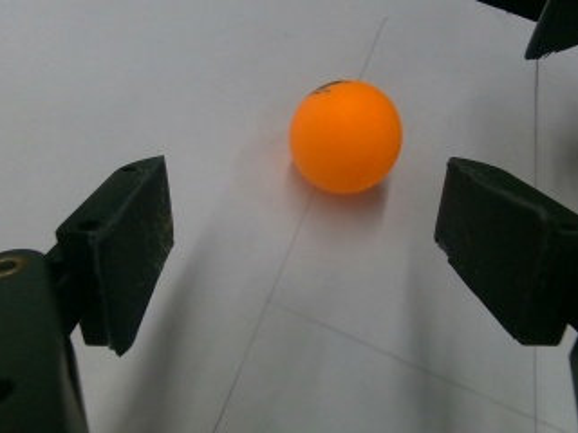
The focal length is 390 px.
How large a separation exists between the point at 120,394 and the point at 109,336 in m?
0.039

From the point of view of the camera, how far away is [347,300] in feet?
0.437

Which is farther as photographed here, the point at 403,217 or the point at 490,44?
the point at 490,44

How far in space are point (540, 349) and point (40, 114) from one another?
202 mm

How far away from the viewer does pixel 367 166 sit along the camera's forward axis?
0.433ft

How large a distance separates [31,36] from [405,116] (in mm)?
173

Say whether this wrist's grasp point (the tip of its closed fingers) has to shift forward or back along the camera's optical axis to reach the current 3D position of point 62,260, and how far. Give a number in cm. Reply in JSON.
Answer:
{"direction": "back", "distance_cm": 3.7}

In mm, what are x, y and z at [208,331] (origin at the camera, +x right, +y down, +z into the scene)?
(-24, 35, 118)

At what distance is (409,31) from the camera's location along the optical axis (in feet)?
0.762

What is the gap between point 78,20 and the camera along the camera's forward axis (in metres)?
0.179

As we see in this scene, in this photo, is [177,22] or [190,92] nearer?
[190,92]

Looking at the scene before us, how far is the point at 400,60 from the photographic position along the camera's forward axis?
21.5cm

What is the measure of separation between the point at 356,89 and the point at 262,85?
0.063 meters

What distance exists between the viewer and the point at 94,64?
0.546 ft

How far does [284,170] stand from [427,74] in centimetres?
11.1

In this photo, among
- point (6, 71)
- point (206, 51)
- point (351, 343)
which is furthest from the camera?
point (206, 51)

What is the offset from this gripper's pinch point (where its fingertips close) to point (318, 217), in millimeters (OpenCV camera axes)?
(9, 5, 41)

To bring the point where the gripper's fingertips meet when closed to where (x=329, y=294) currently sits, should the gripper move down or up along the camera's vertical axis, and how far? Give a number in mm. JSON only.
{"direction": "down", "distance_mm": 31}

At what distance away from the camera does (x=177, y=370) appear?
110mm

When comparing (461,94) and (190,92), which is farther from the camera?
(461,94)

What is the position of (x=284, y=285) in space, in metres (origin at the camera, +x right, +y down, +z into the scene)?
(-0.002, 0.023, 0.131)

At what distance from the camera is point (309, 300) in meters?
0.130

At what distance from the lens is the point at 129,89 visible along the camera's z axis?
0.163 m

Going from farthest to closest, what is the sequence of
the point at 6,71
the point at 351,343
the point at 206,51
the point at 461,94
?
the point at 461,94 → the point at 206,51 → the point at 6,71 → the point at 351,343

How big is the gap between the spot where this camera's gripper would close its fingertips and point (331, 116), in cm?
3.6

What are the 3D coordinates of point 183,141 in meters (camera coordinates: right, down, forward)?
(-0.042, -0.030, 0.154)
